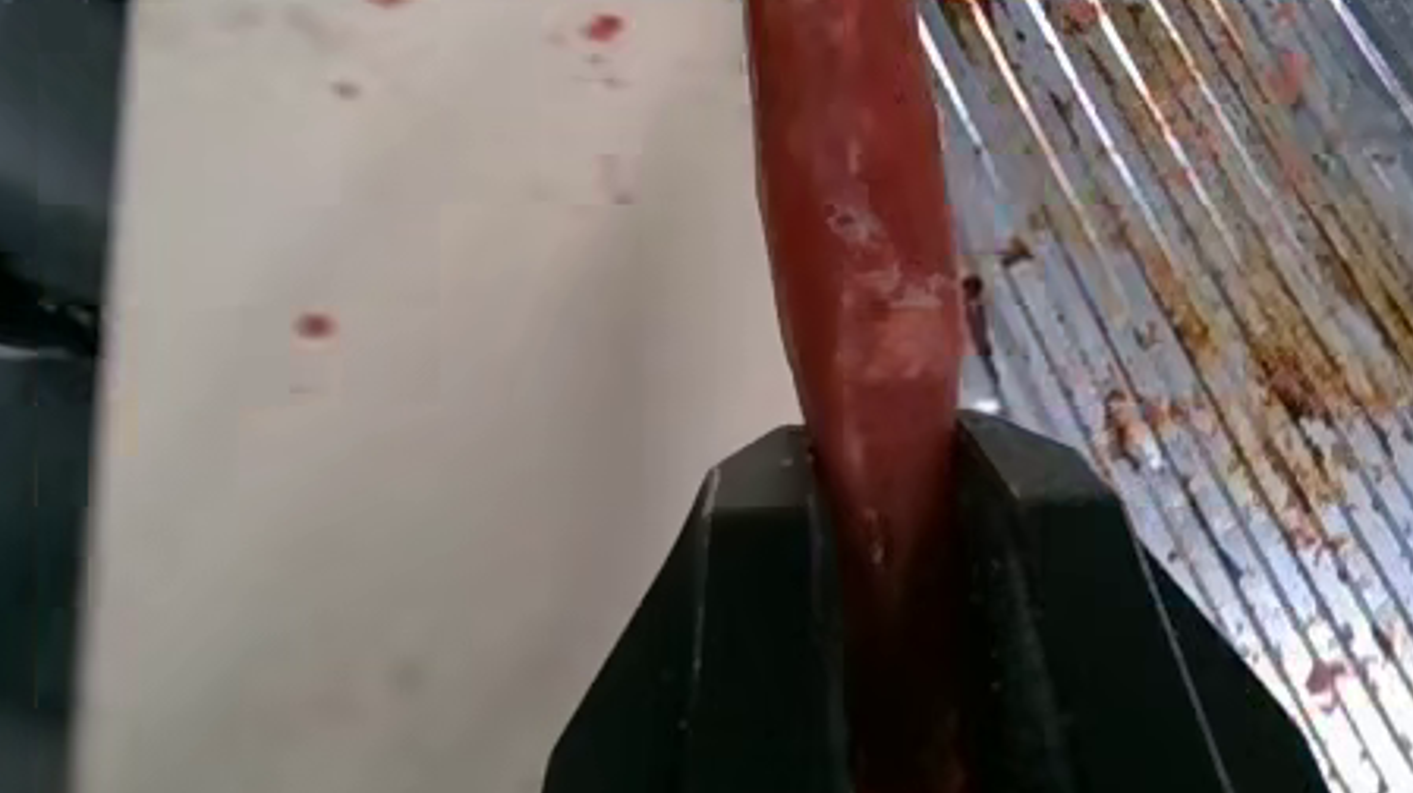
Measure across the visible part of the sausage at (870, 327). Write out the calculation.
Physical size ≈ 1.3 cm
Edge pixels: (783, 340), (960, 314)
Size in the image = √((960 − 783)² + (340 − 314)²) = 179 px
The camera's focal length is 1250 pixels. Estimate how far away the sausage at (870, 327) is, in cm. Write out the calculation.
Distance from the camera = focal length × physical size / size in the image = 1250 × 1.3 / 179 = 9.1 cm
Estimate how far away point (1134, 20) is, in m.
0.251
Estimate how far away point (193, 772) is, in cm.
19.7
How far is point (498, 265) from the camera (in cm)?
22.9
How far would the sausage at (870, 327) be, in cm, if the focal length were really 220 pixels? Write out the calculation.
Distance from the camera = focal length × physical size / size in the image = 220 × 1.3 / 179 = 1.6 cm
